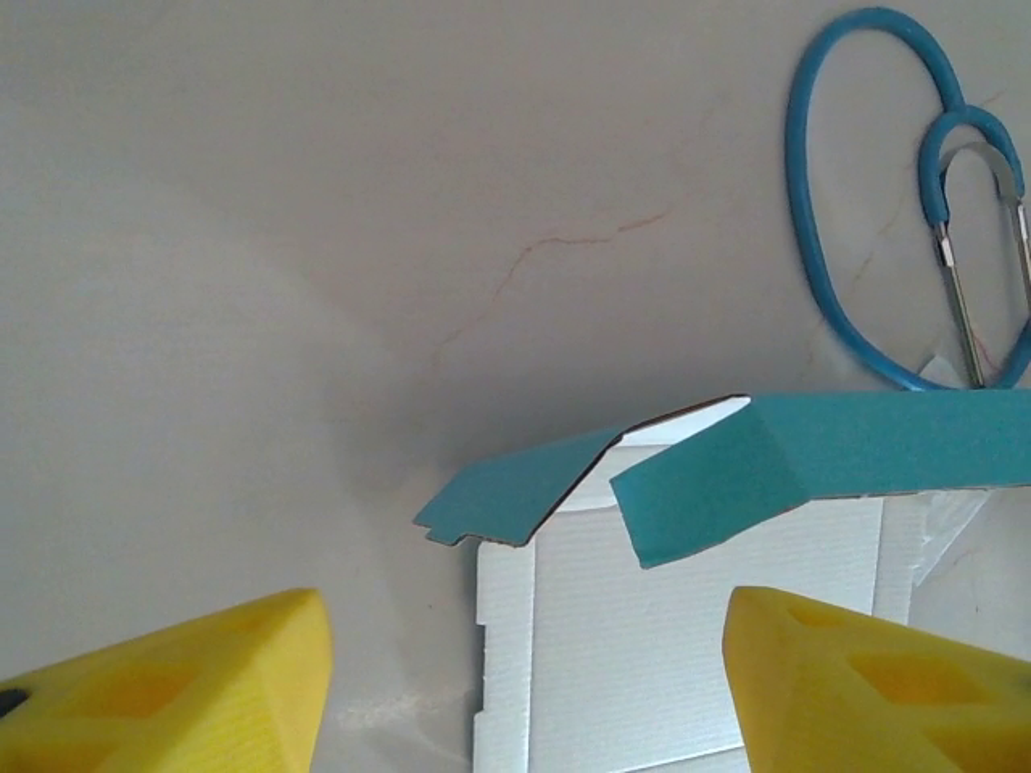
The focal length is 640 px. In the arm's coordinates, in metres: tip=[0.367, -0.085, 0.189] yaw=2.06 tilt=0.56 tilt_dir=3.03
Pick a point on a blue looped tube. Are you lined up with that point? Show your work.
Blue looped tube: at (807, 234)
Going straight down, the gripper lands at: (386, 477)
Offset right in the picture ≈ 0.203 m
Offset up in the picture ≈ 0.107 m
Picture right, in the arm's axes = (cos(yaw), sin(yaw)) = (cos(2.06), sin(2.06)) = (-0.470, 0.883)
Picture up, in the arm's axes = (-sin(yaw), cos(yaw)) = (-0.883, -0.470)
Move = offset right × picture right + offset up × picture up = 0.203 × (-0.470, 0.883) + 0.107 × (-0.883, -0.470) = (-0.190, 0.129) m
Target = tip + move = (0.367, -0.085) + (-0.190, 0.129) = (0.177, 0.044) m
Length of the move = √((-0.190)² + 0.129²) = 0.230 m
Lined up (within 0.02 m)? 0.230 ≥ 0.02, so no
